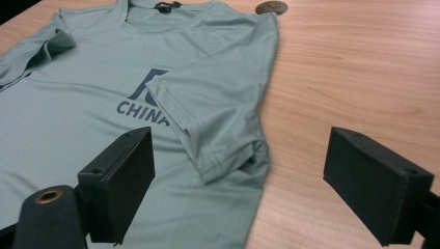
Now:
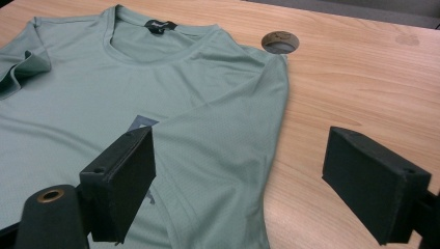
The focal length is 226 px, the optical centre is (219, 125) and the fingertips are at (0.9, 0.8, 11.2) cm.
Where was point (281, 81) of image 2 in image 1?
[272, 31]
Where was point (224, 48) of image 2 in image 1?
[223, 14]
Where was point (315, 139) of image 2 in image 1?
[302, 71]
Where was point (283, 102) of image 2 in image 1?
[274, 46]
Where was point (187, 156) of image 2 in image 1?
[195, 90]
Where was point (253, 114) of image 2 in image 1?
[249, 57]
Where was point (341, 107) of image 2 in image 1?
[325, 47]
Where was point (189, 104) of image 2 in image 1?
[195, 56]
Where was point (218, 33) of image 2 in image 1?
[217, 4]
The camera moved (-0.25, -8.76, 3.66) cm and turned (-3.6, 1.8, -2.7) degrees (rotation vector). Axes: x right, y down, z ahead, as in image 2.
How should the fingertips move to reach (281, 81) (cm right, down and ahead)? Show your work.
In image 1: (272, 31)
Lens distortion: small
Corrected for the turn = (272, 31) rotated by (3.6, -1.8, 2.7) degrees = (271, 17)
Parallax in y = 17 − 81 = -64 px
Pixels from centre = 17 − 125 = -108 px
Depth = (focal length × move down − pixels from centre × move ahead) / parallax = (226 × (-8.76) − (-108) × 3.66) / (-64) = (-1979.76 − (-395.28)) / (-64) = -1584.48 / (-64) = 24.8 cm
Right of the camera = (x − centre x) × depth / focal length = (281 − 219) × 24.8 / 226 = 6.8 cm
Down from the camera = (y − centre y) × depth / focal length = (81 − 125) × 24.8 / 226 = -4.8 cm
Offset = (right, down, depth) − fingertips = (6.8, -4.8, 24.8) − (0.9, 0.8, 11.2) = (5.9, -5.6, 13.6) cm
Between the fingers? no
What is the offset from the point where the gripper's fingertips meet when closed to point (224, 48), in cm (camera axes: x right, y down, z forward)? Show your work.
In image 1: (223, 14)
Lens distortion: small
Corrected for the turn = (223, 14) rotated by (3.6, -1.8, 2.7) degrees = (222, -4)
Parallax in y = -4 − 48 = -52 px
Pixels from centre = -4 − 125 = -129 px
Depth = (focal length × move down − pixels from centre × move ahead) / parallax = (226 × (-8.76) − (-129) × 3.66) / (-52) = (-1979.76 − (-472.14)) / (-52) = -1507.62 / (-52) = 29.0 cm
Right of the camera = (x − centre x) × depth / focal length = (224 − 219) × 29.0 / 226 = 0.6 cm
Down from the camera = (y − centre y) × depth / focal length = (48 − 125) × 29.0 / 226 = -9.9 cm
Offset = (right, down, depth) − fingertips = (0.6, -9.9, 29.0) − (0.9, 0.8, 11.2) = (-0.3, -10.7, 17.8) cm
Between the fingers? no
